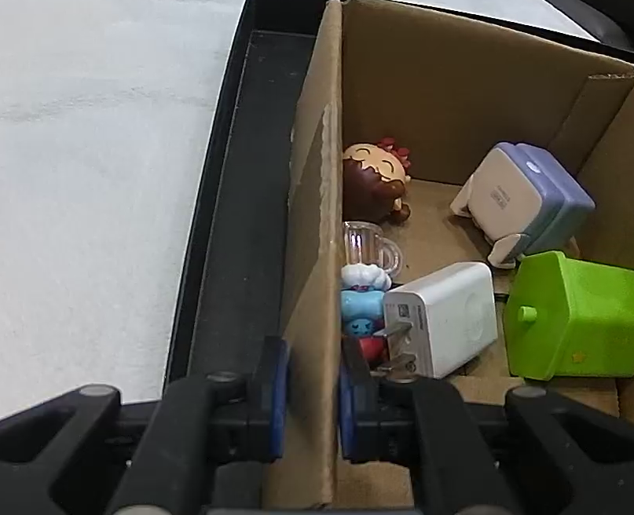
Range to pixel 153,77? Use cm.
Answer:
34.6 cm
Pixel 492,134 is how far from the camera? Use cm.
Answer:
28.3 cm
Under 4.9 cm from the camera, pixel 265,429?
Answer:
no
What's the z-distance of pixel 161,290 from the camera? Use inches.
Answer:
10.1 in
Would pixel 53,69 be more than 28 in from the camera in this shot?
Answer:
no
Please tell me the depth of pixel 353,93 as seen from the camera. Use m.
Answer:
0.268 m
